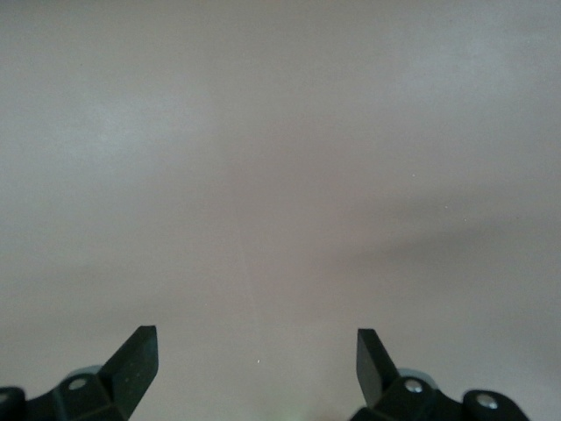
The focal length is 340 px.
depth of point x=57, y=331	596 millimeters
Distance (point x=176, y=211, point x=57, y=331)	310 millimeters
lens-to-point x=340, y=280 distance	587 millimeters
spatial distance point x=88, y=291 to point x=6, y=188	215 millimeters
